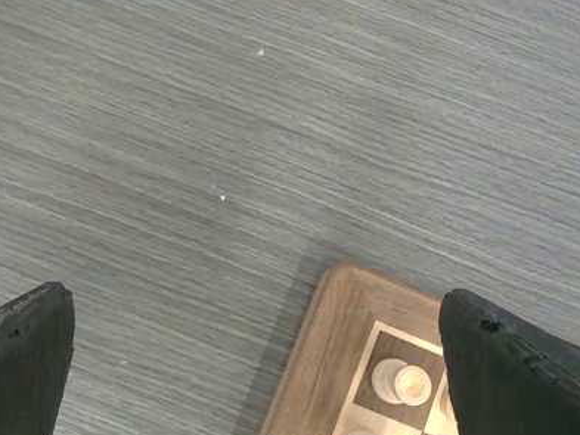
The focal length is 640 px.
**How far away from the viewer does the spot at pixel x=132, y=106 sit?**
28.8 cm.

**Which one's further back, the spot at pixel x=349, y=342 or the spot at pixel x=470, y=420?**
The spot at pixel x=349, y=342.

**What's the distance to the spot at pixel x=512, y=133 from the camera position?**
30.8 cm.

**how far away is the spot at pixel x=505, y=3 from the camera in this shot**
32.0 cm.

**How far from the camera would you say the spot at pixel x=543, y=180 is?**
30.5 cm.

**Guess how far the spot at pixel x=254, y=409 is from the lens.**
27.0 cm.

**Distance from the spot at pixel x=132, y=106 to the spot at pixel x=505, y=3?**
19.0 cm.

